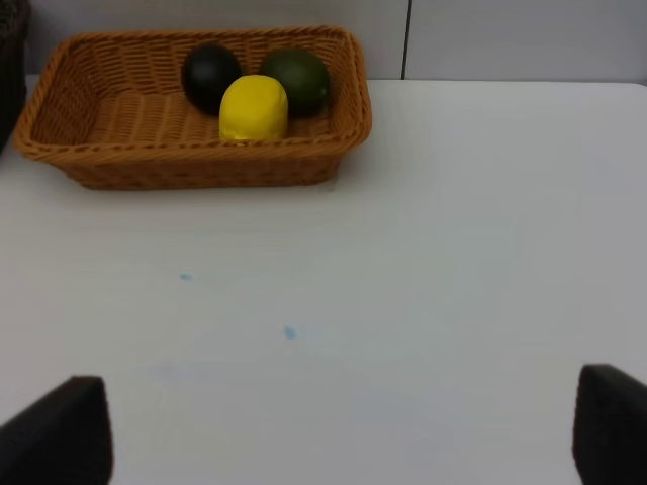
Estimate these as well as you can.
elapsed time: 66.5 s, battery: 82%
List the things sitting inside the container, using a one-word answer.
produce
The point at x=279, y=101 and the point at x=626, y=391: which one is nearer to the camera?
The point at x=626, y=391
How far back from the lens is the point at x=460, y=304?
17.9 inches
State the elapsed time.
66.5 s
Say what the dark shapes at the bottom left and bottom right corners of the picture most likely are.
gripper fingers
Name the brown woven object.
a wicker basket
